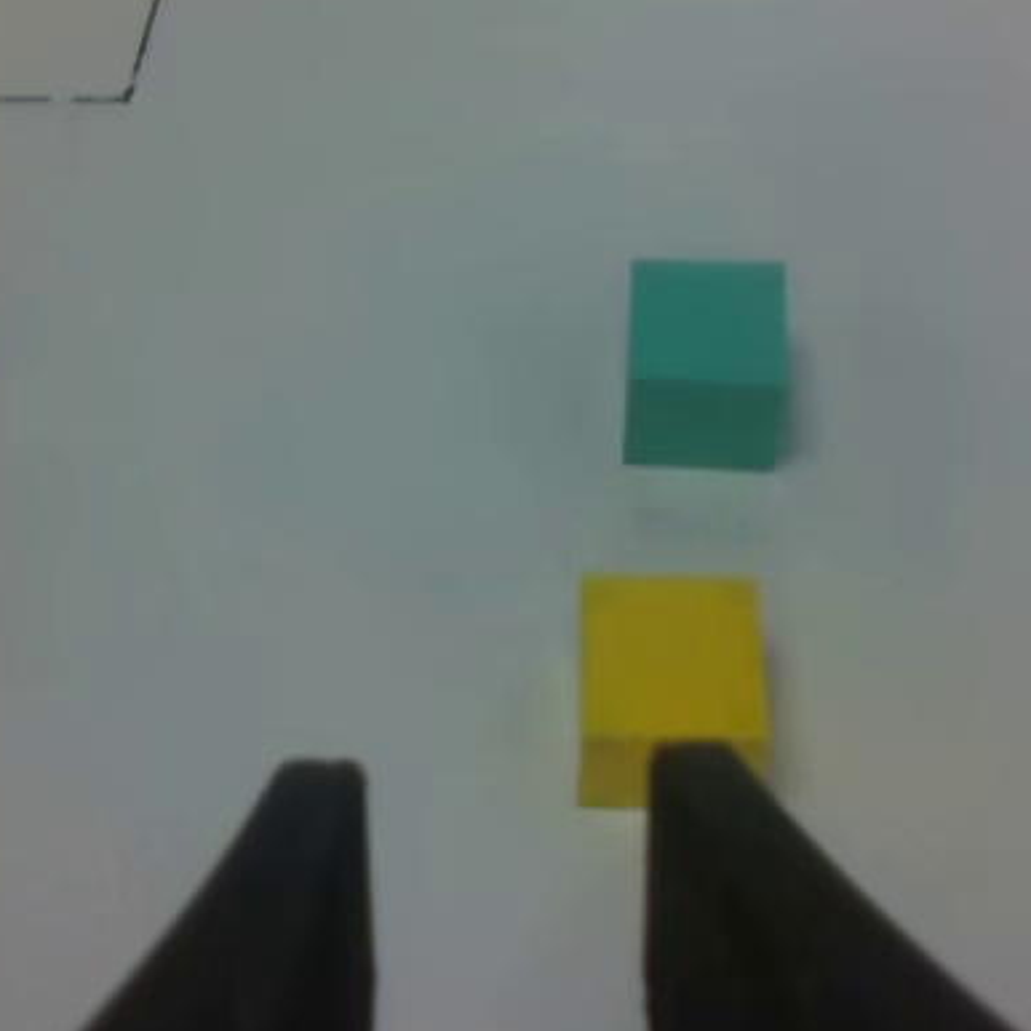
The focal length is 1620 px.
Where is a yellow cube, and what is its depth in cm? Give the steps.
Position in the image: (674, 677)
Opposite edges: (580, 690), (767, 690)
Apparent size = 767 − 580 = 187 px
Physical size ≈ 4.1 cm
Depth = focal length × physical size ÷ apparent size = 1620 × 4.1 ÷ 187 = 35.5 cm
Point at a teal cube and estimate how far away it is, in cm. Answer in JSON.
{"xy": [706, 359], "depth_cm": 40.9}
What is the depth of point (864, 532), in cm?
41.8
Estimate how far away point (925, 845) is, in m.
0.37
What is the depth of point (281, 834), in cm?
10.3
